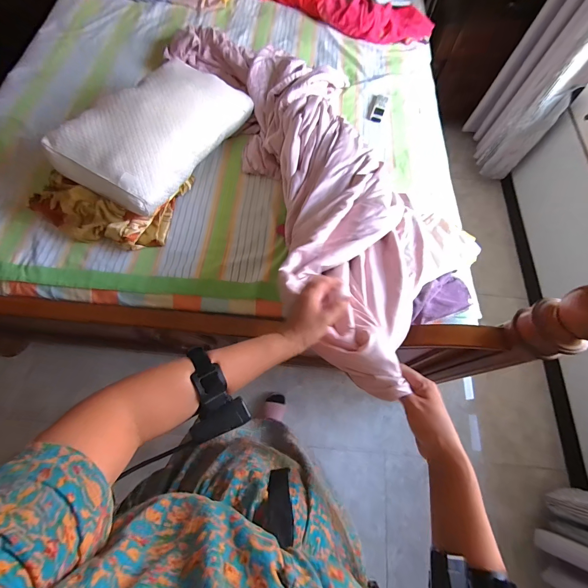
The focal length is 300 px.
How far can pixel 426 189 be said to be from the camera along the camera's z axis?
1063 mm

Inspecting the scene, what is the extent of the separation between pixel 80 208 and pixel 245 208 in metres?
0.466

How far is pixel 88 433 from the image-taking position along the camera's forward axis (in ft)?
0.946

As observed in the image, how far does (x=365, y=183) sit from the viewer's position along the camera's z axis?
2.631 ft

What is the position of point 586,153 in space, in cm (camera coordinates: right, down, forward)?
(131.1, -63.0, 136.6)

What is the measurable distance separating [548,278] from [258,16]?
1.909m

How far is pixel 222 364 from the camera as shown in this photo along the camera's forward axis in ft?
1.262

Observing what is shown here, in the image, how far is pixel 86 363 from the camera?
5.099 ft

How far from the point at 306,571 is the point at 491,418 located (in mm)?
1520

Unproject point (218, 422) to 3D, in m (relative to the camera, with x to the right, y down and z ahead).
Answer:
(-0.093, 0.157, 0.374)

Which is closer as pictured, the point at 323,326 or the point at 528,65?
the point at 323,326

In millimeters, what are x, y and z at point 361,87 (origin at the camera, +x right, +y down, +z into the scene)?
(281, -858, 1267)

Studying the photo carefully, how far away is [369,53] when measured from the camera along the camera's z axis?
4.479 ft

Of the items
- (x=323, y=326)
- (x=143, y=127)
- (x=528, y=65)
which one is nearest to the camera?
(x=323, y=326)

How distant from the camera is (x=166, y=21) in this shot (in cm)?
136.7

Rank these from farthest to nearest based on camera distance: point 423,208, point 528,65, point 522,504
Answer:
point 528,65 → point 522,504 → point 423,208

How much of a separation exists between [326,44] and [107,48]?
3.082 ft

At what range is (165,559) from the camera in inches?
9.06

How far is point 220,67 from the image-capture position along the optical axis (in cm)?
126.5

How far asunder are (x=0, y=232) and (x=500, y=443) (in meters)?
2.067

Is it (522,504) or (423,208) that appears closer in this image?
(423,208)

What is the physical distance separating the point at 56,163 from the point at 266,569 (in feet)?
3.366
